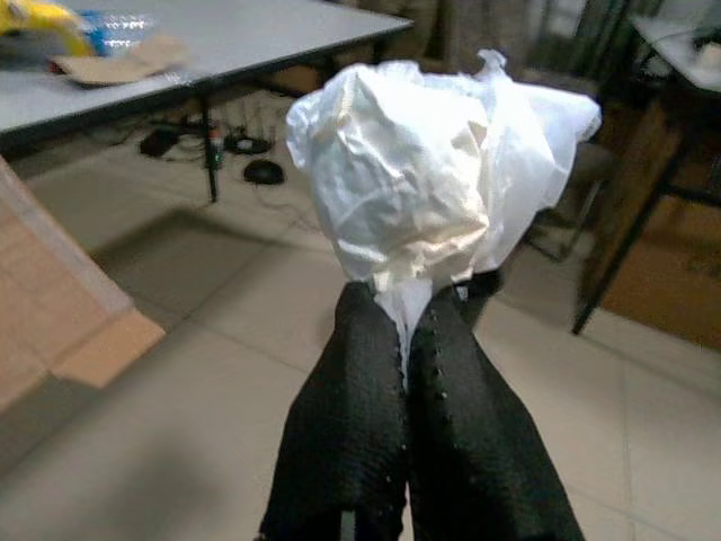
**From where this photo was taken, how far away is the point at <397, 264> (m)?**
Depth: 0.09m.

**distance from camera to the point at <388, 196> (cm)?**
Roughly 8cm from the viewpoint.

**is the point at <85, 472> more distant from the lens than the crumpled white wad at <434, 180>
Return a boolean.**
true

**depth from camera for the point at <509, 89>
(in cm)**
Approximately 9cm.

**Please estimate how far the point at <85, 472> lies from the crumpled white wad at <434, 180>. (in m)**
Straight line: 0.99m.

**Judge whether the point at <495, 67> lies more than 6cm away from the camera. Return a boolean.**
true

